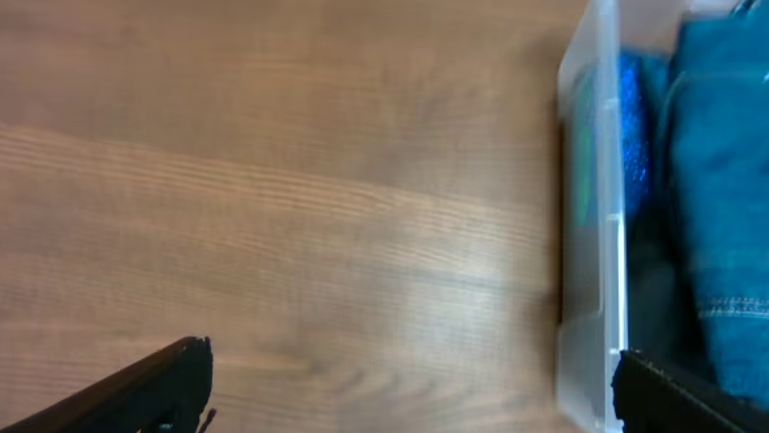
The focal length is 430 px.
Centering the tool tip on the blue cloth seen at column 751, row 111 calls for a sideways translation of 244 mm right.
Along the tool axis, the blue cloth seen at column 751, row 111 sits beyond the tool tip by 240 mm.
